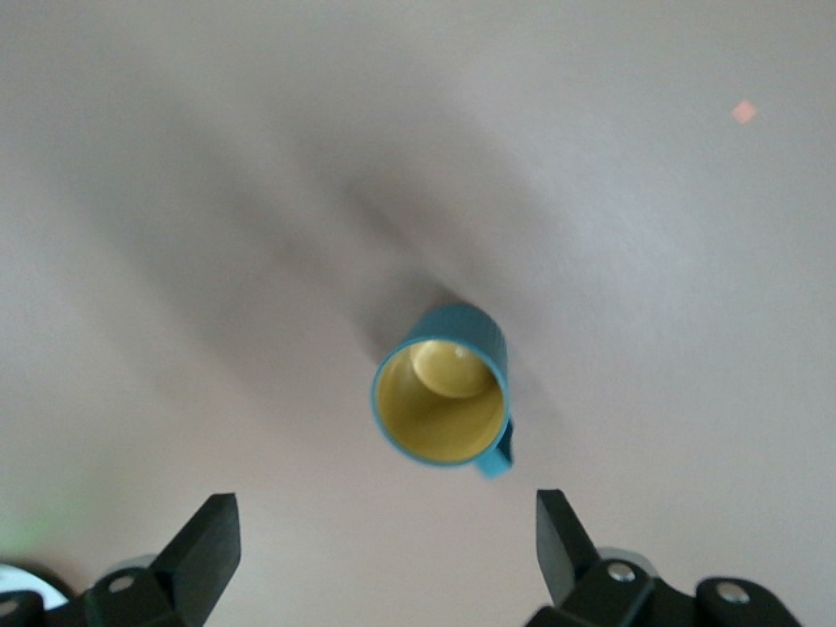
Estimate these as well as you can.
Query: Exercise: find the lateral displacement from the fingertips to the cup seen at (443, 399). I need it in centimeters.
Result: Looks like 2.9 centimeters right.
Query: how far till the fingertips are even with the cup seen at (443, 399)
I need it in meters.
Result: That'd be 0.207 meters.
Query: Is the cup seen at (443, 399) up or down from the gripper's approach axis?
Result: Move down.
